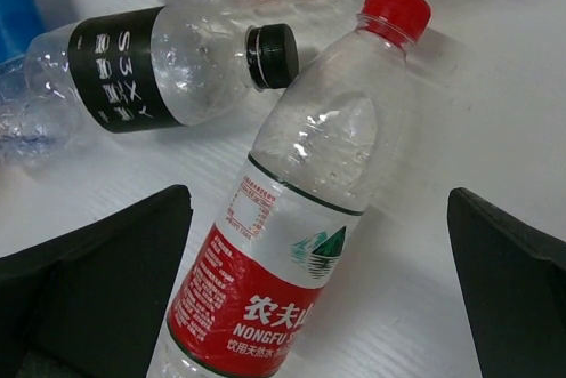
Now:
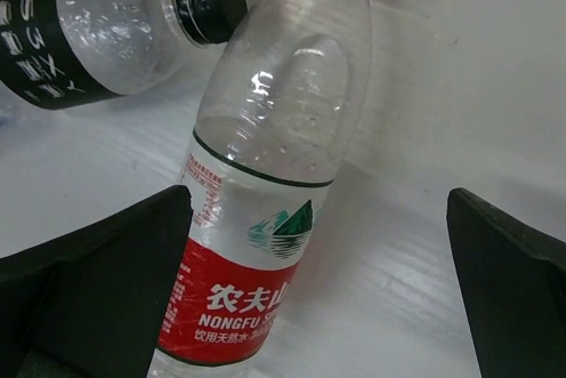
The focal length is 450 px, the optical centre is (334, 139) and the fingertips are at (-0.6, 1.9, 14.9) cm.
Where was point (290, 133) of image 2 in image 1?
[330, 168]
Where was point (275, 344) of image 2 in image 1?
out of view
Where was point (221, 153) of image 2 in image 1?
[277, 175]
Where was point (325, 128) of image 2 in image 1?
[357, 169]
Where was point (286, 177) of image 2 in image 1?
[330, 201]
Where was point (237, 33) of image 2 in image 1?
[296, 81]
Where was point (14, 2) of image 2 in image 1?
[113, 36]
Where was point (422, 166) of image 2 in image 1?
[434, 210]
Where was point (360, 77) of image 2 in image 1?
[388, 130]
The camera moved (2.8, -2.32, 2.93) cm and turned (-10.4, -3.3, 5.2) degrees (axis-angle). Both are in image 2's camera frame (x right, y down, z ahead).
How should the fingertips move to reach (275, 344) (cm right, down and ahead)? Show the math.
In image 1: out of view, so can't triangulate
Estimated depth ~ 24.2 cm
Right of the camera = (x - centre x) * depth / focal length = (275 - 334) * 24.2 / 450 = -3.2 cm
Down from the camera = (y - centre y) * depth / focal length = (344 - 139) * 24.2 / 450 = 11.0 cm
Offset = (right, down, depth) - fingertips = (-3.2, 11.0, 24.2) - (-0.6, 1.9, 14.9) = (-2.6, 9.1, 9.3) cm
Would closing now pinch that exact spot? no
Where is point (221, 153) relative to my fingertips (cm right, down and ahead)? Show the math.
In image 1: (277, 175)
Lens distortion: small
Corrected for the turn = (277, 175) rotated by (10.4, 3.3, -5.2) degrees = (303, 97)
Shift in x = 303 - 221 = 82 px
Pixels from centre = 303 - 334 = -31 px
Depth = (focal length * move right - pixels from centre * move ahead) / shift = (450 * 2.8 - (-31) * 2.93) / 82 = (1260 - (-90.83)) / 82 = 1350.83 / 82 = 16.5 cm
Right of the camera = (x - centre x) * depth / focal length = (221 - 334) * 16.5 / 450 = -4.1 cm
Down from the camera = (y - centre y) * depth / focal length = (153 - 139) * 16.5 / 450 = 0.5 cm
Offset = (right, down, depth) - fingertips = (-4.1, 0.5, 16.5) - (-0.6, 1.9, 14.9) = (-3.5, -1.4, 1.6) cm
Would closing now pinch that exact spot? no
